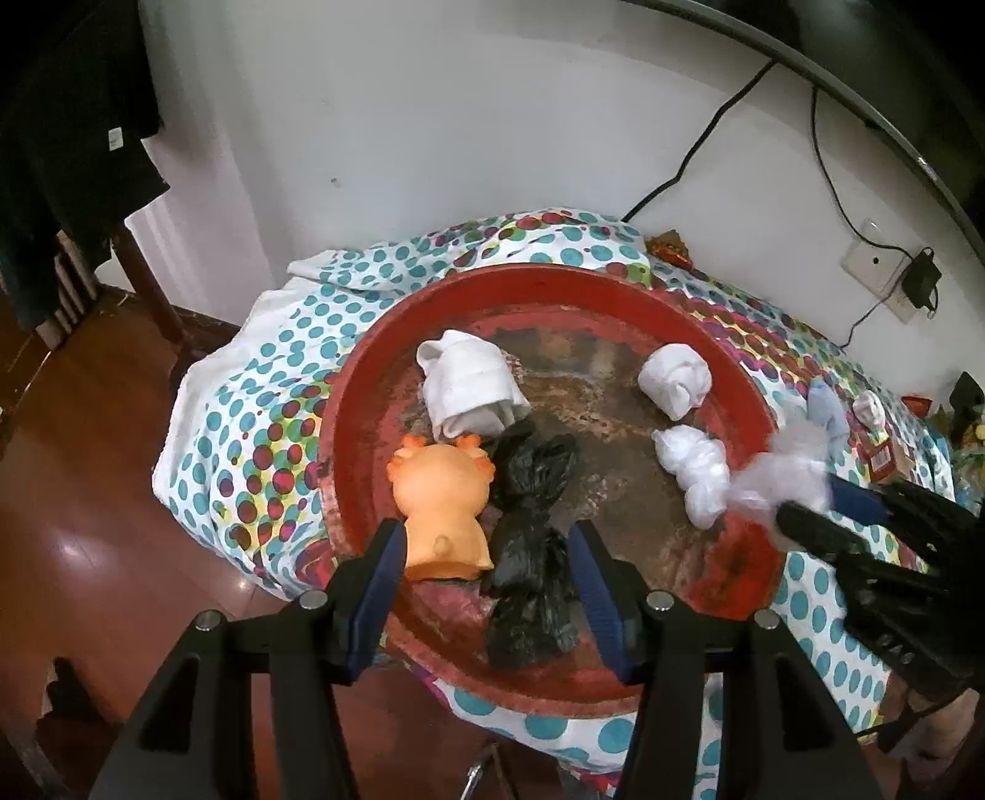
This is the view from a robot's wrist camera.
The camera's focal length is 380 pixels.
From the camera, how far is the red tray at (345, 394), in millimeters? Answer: 217
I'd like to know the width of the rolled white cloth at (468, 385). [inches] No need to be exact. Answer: 2
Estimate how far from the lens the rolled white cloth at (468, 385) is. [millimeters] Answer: 213
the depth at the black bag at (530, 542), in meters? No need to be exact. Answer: 0.18
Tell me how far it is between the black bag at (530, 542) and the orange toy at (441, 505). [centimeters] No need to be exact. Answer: 5
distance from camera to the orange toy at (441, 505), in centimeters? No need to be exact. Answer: 18
